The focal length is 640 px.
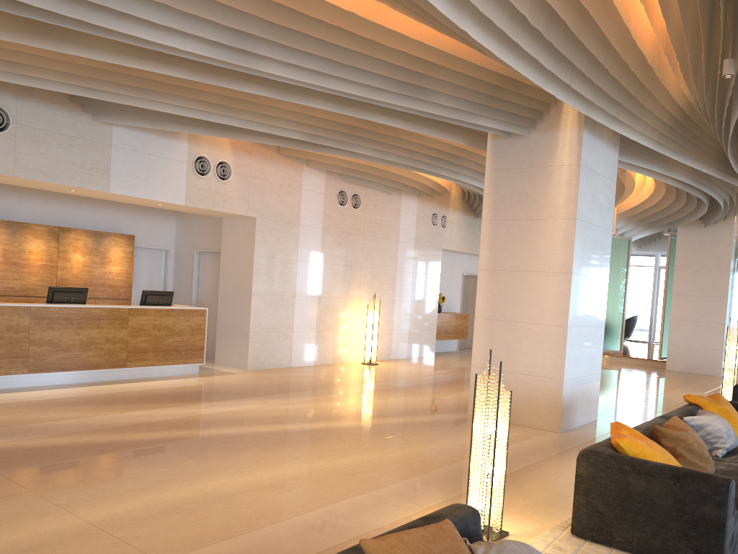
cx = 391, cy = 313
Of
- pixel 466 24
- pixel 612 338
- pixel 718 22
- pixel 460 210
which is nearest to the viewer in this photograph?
pixel 466 24

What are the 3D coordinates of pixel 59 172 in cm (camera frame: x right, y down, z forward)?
(-425, -181, 819)

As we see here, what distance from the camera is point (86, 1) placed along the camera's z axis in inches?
199

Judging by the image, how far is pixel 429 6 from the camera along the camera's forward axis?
183 inches

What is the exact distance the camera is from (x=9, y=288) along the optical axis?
9.89 metres

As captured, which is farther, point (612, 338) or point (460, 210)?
point (612, 338)

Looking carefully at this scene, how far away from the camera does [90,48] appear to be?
5941 mm

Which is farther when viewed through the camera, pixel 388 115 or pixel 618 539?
pixel 388 115

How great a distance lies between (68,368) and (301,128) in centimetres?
446

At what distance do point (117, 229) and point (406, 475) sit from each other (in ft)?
28.1

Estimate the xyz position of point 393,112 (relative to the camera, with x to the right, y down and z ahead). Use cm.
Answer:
(2, -239, 760)

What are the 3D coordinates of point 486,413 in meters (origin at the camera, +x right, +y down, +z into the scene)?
(0.61, 0.63, 4.04)

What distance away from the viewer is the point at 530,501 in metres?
4.90

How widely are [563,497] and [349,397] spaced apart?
432 cm

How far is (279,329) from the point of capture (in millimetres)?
11409

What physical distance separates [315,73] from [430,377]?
6.51 meters

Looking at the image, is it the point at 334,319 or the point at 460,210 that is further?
the point at 460,210

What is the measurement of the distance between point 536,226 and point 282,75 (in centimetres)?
343

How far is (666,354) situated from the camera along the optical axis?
16.5 meters

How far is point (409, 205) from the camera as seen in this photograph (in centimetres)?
1421

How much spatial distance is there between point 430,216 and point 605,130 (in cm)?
722

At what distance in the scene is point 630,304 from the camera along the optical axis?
23910mm

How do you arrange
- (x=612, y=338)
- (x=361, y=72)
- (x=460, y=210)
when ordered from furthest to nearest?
(x=612, y=338) → (x=460, y=210) → (x=361, y=72)
